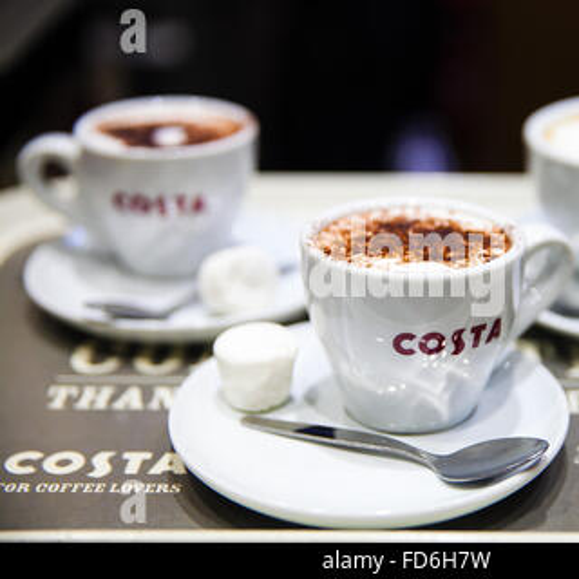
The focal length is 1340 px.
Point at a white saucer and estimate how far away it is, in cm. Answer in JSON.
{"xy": [357, 473], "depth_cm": 47.2}
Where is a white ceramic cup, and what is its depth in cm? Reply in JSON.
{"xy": [427, 319], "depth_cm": 47.5}
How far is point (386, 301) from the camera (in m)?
0.47
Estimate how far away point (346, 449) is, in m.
0.49
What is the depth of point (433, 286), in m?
0.47
